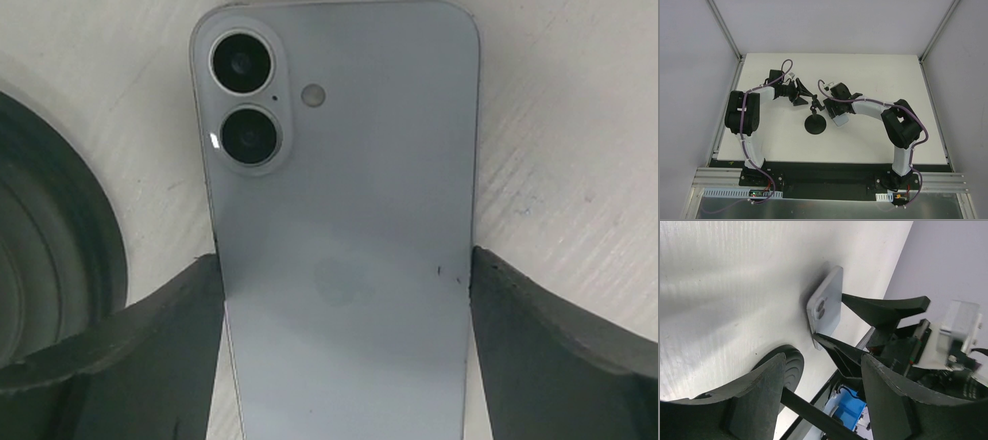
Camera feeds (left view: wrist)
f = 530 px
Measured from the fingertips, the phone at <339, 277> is 0.008 metres away.
